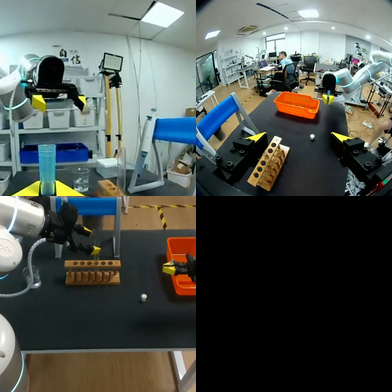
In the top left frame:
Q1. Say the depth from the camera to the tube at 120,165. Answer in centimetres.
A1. 35.0 centimetres.

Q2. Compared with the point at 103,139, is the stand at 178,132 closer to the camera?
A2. Yes.

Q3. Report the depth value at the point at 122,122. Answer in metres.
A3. 2.793 metres.

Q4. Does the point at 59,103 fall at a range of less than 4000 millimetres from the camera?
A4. Yes.

